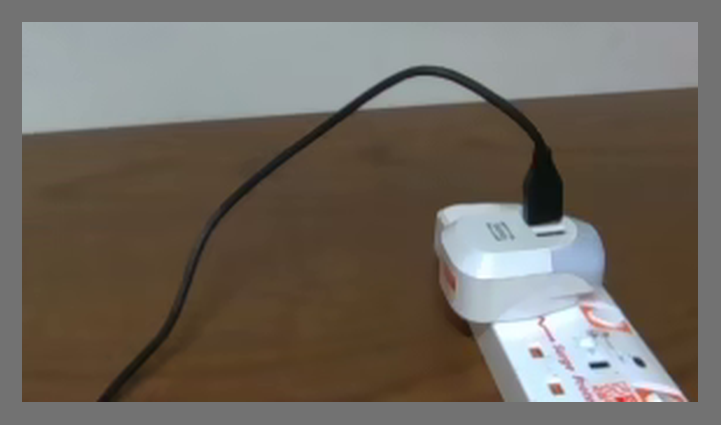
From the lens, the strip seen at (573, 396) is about 31.1 cm away.
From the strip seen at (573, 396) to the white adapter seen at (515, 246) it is 6.8 cm.
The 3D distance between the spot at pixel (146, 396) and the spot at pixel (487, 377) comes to 15.6 cm.
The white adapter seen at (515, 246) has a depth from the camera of 34.3 cm.
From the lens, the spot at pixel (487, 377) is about 35.5 cm away.
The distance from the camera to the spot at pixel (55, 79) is 57.6 cm.
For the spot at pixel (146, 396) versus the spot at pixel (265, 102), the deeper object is the spot at pixel (265, 102).
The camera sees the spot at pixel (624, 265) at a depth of 43.4 cm.
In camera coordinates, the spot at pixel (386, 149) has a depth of 56.0 cm.
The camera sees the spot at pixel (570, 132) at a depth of 58.4 cm.
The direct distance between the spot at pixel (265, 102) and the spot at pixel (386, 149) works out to 11.9 cm.
